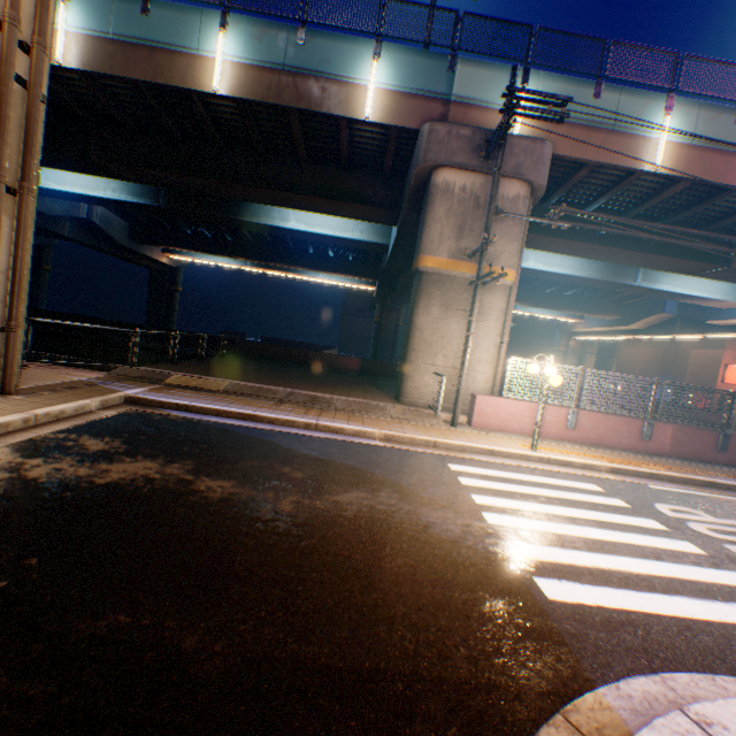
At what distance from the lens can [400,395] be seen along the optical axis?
12391 mm

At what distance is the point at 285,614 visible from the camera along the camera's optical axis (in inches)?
114

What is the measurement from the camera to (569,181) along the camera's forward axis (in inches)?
548

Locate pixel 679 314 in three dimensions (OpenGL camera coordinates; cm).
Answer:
(2285, 393, -2703)

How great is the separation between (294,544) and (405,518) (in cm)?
162

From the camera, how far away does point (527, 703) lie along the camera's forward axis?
2459mm

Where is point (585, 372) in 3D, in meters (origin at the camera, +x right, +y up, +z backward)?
(6.31, -0.12, -10.65)

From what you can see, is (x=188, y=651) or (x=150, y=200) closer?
(x=188, y=651)

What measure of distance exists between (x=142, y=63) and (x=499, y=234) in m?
12.9

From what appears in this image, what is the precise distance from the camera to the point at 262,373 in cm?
1492

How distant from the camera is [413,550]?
163 inches

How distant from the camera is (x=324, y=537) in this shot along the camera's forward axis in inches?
162

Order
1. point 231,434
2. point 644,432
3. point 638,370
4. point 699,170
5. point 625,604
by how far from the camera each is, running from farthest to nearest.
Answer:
1. point 638,370
2. point 699,170
3. point 644,432
4. point 231,434
5. point 625,604

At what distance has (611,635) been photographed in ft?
10.6

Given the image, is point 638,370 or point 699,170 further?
point 638,370

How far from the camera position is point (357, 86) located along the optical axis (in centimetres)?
1221

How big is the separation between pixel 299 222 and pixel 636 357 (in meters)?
37.9

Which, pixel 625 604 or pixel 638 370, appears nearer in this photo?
pixel 625 604

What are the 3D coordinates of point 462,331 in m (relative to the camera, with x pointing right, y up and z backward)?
(3.14, 1.20, -12.17)

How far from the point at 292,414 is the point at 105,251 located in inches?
1271

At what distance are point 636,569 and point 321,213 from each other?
56.9ft

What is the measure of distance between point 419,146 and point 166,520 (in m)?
12.6

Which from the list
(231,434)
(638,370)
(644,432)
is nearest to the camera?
(231,434)
